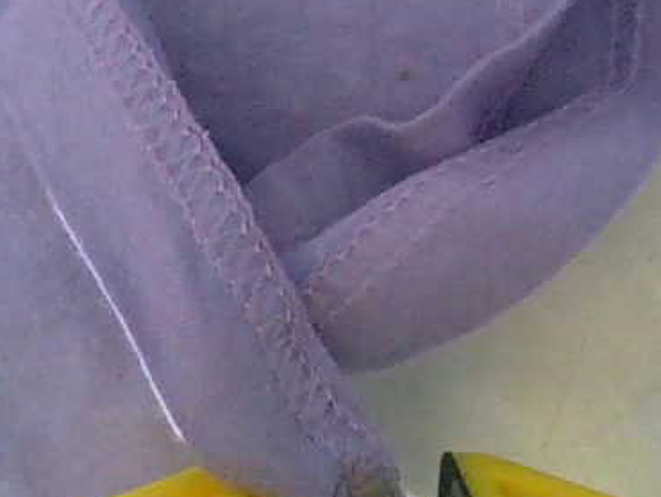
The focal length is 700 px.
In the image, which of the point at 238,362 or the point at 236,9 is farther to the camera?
the point at 236,9

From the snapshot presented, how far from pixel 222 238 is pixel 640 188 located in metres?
0.06

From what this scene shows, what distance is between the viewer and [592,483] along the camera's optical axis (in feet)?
0.36

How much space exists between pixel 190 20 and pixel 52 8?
32mm

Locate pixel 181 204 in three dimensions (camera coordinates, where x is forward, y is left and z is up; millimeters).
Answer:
(81, 17, 5)

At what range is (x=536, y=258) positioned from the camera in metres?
0.09

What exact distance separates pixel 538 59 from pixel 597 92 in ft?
0.03

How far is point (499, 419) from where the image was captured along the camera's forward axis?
11.4 centimetres

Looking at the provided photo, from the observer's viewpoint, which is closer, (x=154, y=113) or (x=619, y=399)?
(x=154, y=113)

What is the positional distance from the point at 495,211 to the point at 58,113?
0.186 feet

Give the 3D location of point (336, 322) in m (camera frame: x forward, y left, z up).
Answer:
(0.086, -0.001, -0.009)

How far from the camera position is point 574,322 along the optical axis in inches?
4.24

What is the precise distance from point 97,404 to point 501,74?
0.07 meters

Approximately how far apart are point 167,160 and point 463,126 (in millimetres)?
43

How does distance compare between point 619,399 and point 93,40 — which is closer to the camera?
point 93,40

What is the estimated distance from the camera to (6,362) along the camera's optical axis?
0.330ft

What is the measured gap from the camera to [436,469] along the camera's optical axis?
11.9 centimetres

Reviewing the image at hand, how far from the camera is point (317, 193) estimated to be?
4.05 inches

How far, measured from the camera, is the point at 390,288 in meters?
0.09

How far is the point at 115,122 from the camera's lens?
0.09m

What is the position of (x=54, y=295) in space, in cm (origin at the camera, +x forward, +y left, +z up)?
(9.8, 3.8, -0.7)
